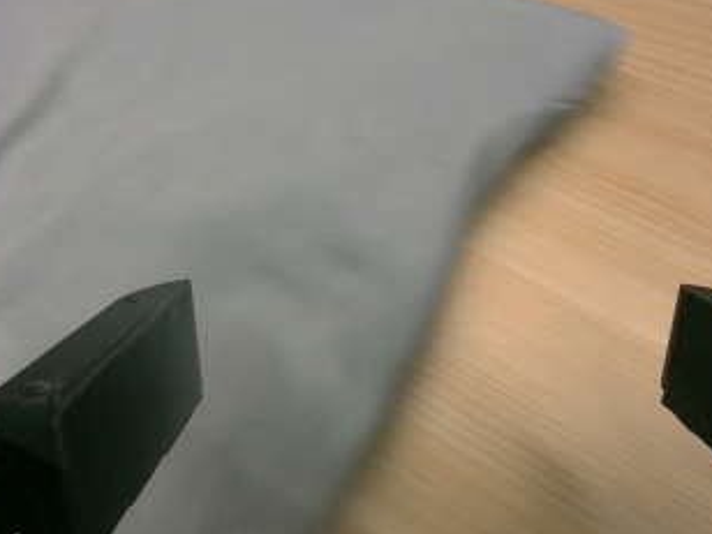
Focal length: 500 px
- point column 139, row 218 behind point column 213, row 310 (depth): 21 mm.
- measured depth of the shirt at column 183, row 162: 167 mm.
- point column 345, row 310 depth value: 132 mm.
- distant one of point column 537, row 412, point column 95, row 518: Point column 537, row 412.
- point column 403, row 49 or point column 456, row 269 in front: Point column 456, row 269.
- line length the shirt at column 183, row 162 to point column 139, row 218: 25 mm.
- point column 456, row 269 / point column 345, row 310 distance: 36 mm.
